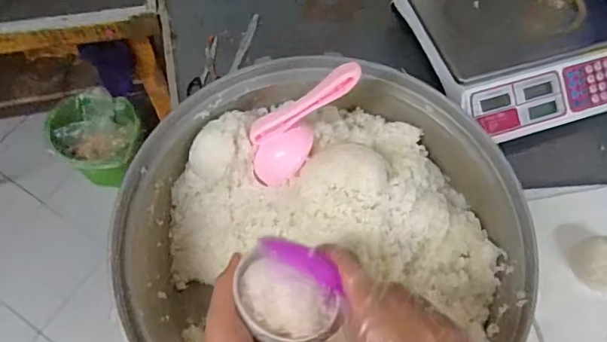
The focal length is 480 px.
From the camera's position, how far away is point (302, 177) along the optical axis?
59.5cm

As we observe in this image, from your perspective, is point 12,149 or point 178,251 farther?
point 12,149

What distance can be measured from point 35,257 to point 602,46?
1.74 m

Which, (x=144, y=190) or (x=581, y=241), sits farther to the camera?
(x=581, y=241)

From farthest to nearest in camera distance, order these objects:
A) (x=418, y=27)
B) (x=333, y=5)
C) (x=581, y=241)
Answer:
(x=333, y=5) > (x=418, y=27) > (x=581, y=241)

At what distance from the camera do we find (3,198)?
165.5cm

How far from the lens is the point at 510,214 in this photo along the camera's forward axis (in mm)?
567

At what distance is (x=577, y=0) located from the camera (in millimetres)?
832

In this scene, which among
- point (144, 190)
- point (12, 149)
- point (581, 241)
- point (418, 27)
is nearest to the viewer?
point (144, 190)

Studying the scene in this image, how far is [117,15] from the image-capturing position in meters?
0.94

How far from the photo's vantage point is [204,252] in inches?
25.80

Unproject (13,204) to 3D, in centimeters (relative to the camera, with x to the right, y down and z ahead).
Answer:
(-101.2, 11.7, 166.4)

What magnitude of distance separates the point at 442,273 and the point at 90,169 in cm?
121.4

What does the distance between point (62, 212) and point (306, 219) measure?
1363 mm

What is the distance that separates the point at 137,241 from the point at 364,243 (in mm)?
270

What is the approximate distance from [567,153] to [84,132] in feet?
4.21

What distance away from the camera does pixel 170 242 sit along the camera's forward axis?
0.66 m

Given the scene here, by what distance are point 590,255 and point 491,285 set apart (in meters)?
0.26

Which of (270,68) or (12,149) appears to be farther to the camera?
(12,149)

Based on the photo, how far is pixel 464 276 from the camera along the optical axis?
1.866ft

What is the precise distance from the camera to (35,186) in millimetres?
1664

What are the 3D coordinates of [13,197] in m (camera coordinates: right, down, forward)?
(-1.010, 0.093, 1.657)

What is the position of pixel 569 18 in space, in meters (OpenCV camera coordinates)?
(0.457, -0.262, 0.817)
